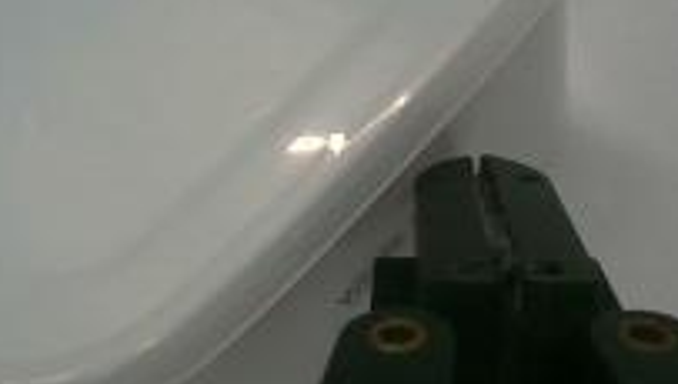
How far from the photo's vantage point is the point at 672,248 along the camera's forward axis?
0.438 ft

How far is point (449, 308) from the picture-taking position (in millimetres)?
78

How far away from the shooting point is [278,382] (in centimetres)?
13.5

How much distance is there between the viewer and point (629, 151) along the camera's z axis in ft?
0.475

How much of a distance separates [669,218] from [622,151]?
1.7cm

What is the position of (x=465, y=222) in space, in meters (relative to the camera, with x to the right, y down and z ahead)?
(0.016, 0.004, 0.090)

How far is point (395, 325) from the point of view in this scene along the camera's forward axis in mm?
74

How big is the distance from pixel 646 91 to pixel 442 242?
0.088 m

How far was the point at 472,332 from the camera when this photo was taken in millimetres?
78

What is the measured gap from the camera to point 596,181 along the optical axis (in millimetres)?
144

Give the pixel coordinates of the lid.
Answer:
[161,48]

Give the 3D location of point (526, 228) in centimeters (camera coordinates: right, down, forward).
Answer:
(2.3, 0.4, 8.6)

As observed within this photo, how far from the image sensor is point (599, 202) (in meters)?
0.142
